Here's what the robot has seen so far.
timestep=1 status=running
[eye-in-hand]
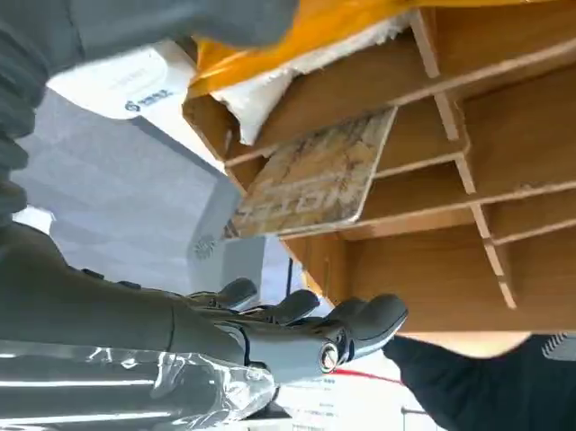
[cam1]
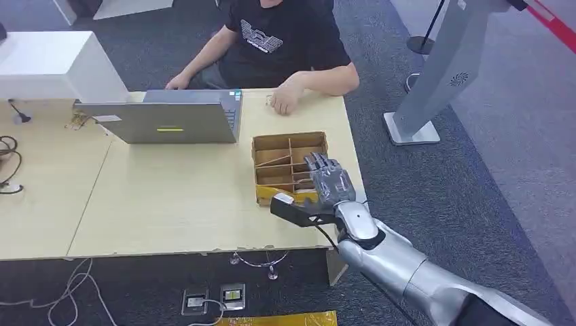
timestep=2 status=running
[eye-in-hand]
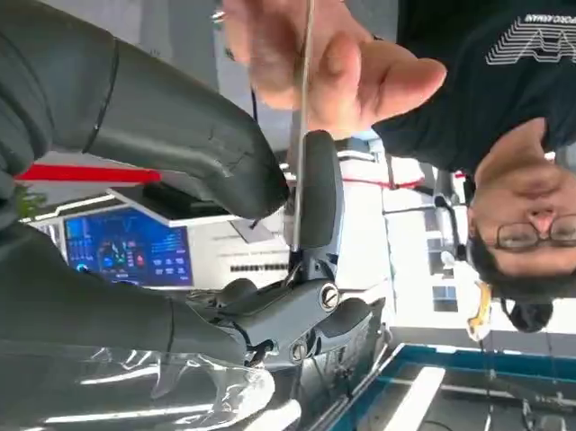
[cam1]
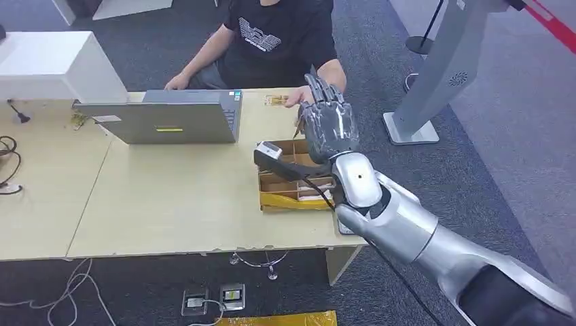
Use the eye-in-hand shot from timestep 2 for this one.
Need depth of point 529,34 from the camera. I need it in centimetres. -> 68.5 centimetres
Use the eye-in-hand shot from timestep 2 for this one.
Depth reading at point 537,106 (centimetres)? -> 70.2 centimetres
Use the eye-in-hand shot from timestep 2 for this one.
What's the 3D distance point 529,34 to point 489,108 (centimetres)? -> 14.1 centimetres
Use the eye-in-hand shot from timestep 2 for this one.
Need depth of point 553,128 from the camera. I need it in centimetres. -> 71.8 centimetres
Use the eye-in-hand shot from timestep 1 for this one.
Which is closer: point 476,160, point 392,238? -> point 476,160
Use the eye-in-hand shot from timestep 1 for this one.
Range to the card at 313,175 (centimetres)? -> 13.5 centimetres
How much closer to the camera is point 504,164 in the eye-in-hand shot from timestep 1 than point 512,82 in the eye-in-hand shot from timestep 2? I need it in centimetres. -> 53.8 centimetres
